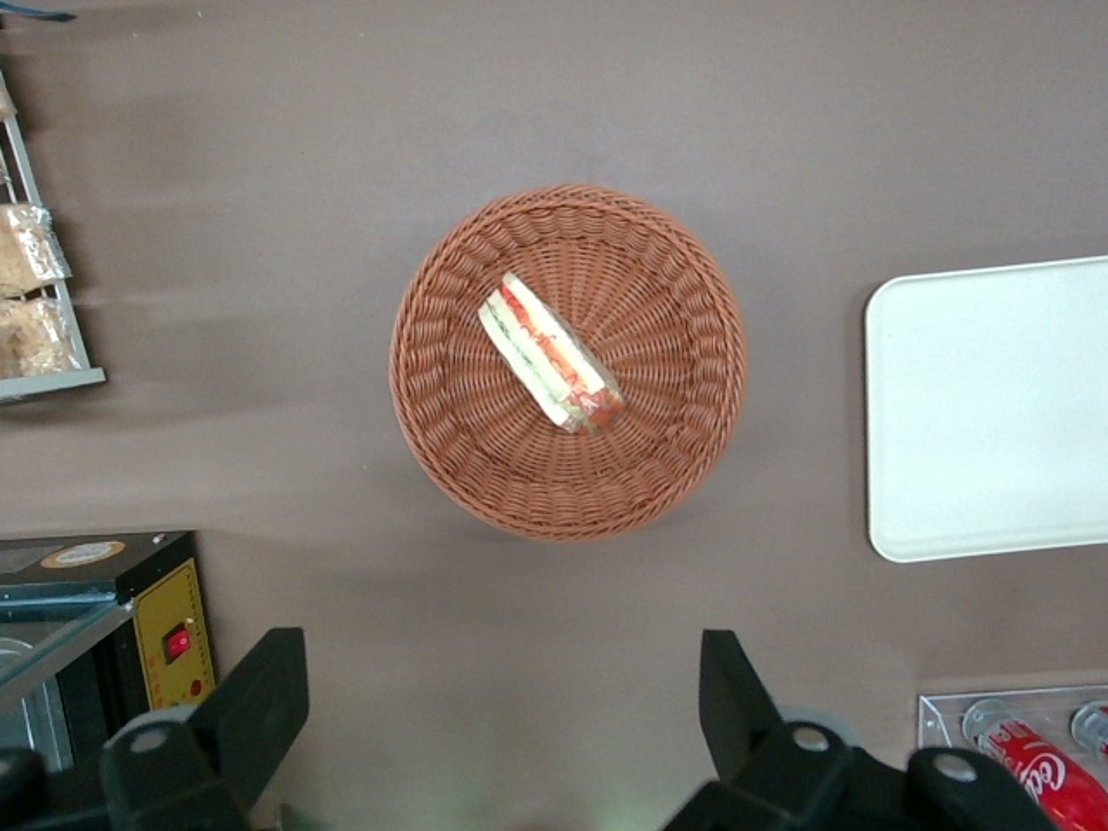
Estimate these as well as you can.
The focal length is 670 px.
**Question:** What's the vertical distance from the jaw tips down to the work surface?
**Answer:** 45.5cm

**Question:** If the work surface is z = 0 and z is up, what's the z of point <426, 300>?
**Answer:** 4.7cm

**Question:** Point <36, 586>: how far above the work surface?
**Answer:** 11.9cm

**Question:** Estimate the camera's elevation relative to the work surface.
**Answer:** 60.6cm

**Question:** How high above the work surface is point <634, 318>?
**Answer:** 1.6cm

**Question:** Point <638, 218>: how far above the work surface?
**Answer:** 6.0cm

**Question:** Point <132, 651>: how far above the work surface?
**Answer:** 11.4cm

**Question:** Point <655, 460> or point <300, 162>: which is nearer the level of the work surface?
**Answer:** point <300, 162>

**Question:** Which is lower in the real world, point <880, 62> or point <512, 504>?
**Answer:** point <880, 62>

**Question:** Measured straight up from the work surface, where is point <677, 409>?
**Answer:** 1.8cm

